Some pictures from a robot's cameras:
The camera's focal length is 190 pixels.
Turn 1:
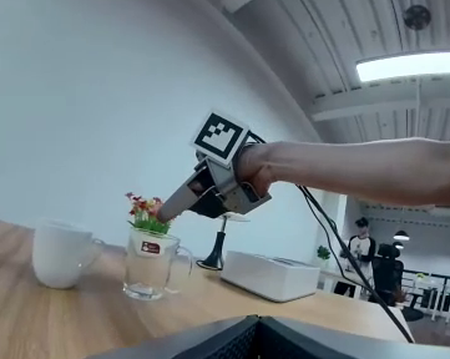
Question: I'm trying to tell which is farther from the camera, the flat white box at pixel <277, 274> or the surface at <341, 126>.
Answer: Comparing the surface at <341, 126> and the flat white box at pixel <277, 274>, the more distant object is the surface at <341, 126>.

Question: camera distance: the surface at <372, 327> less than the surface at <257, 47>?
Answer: yes

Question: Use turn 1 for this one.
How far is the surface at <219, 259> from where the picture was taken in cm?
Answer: The depth of the surface at <219, 259> is 65.6 centimeters.

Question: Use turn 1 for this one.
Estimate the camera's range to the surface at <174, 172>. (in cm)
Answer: The surface at <174, 172> has a depth from the camera of 119.9 centimeters.

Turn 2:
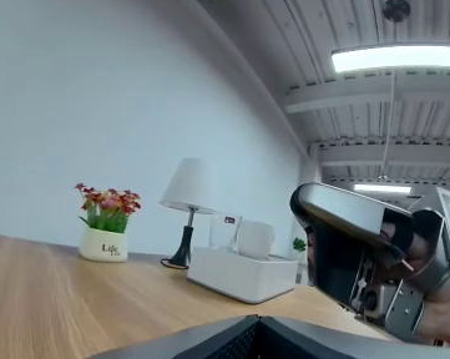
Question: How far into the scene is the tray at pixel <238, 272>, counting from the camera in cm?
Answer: From the viewpoint of this photo, the tray at pixel <238, 272> is 33.1 centimeters away.

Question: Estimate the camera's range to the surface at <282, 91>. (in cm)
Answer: Seen from the camera, the surface at <282, 91> lies at a depth of 231.6 centimeters.

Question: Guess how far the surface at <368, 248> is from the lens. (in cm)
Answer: The depth of the surface at <368, 248> is 13.4 centimeters.

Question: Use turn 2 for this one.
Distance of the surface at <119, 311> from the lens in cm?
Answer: Along the camera's viewing axis, the surface at <119, 311> is 18.8 centimeters out.

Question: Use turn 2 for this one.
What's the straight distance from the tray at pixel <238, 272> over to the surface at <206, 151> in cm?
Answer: The straight-line distance between the tray at pixel <238, 272> and the surface at <206, 151> is 123.9 centimeters.

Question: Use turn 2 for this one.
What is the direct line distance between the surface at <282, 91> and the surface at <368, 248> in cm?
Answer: Measured point to point, the surface at <282, 91> and the surface at <368, 248> are 256.2 centimeters apart.

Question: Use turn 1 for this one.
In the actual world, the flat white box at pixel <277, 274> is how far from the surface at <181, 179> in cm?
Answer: Between the flat white box at pixel <277, 274> and the surface at <181, 179>, the distance is 97.3 centimeters.

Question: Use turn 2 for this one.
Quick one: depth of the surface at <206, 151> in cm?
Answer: In camera coordinates, the surface at <206, 151> has a depth of 149.2 centimeters.

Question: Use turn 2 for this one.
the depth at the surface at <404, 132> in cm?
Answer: The camera depth at the surface at <404, 132> is 220.4 centimeters.

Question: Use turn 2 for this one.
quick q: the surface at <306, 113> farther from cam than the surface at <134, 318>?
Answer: yes

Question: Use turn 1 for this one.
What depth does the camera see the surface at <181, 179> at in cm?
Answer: The surface at <181, 179> sits 122.6 centimeters from the camera.

